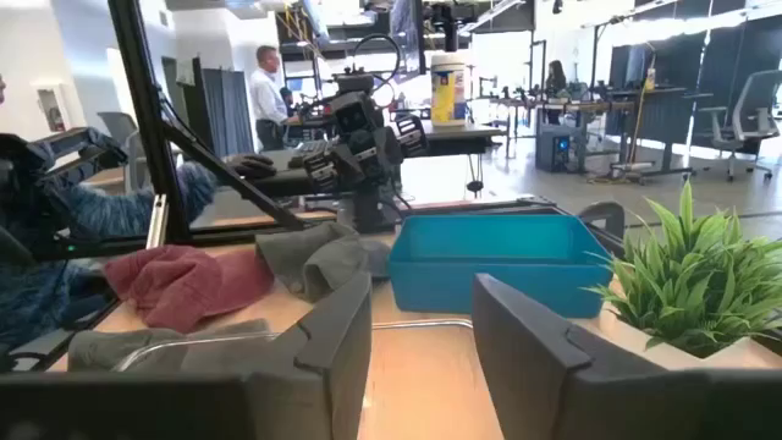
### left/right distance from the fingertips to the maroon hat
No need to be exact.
left: 0.26 m

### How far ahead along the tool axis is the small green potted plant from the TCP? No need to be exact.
0.15 m

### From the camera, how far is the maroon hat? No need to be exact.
0.47 m

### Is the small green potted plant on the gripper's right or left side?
right

